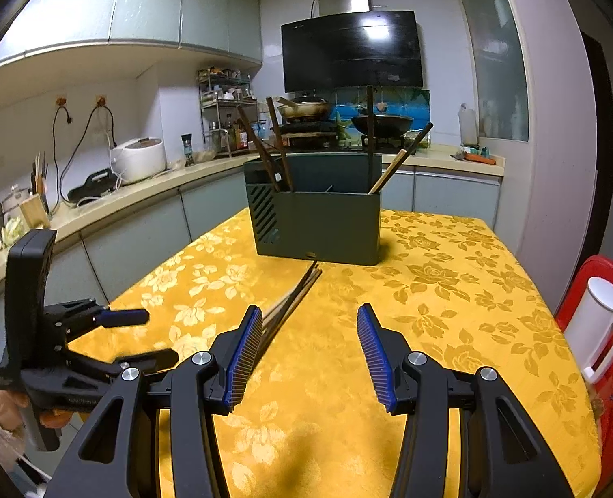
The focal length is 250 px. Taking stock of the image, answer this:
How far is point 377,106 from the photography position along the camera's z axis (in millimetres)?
1084

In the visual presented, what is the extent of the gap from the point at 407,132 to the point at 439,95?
32.6cm

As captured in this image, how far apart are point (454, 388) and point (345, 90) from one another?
5.361 ft

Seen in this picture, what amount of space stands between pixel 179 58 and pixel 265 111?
29.54 inches

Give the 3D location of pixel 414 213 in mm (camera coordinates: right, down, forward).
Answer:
(265, -87, 571)

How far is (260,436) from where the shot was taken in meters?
0.152

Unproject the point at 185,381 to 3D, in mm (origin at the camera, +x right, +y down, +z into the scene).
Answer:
(-38, 41, 64)

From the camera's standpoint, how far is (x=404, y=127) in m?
1.033

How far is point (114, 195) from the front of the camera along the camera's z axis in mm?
708

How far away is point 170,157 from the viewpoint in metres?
1.129

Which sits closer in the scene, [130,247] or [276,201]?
[276,201]

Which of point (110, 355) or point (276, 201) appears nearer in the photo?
point (110, 355)

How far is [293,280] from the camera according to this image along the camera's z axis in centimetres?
35.5

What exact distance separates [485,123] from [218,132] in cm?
150.1

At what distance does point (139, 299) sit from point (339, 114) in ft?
4.911

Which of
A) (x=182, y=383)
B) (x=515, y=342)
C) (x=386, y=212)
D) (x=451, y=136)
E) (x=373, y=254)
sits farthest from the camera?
(x=451, y=136)

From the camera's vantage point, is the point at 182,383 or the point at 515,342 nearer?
the point at 182,383

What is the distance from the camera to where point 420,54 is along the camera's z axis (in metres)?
0.944

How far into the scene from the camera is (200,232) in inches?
38.62

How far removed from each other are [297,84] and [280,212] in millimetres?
1314

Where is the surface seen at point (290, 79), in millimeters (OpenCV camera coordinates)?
(-101, -1046, 1288)

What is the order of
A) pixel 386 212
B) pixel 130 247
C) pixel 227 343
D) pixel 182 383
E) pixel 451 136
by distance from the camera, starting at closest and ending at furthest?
pixel 182 383 → pixel 227 343 → pixel 386 212 → pixel 130 247 → pixel 451 136

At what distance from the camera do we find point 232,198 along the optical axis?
114.5 cm
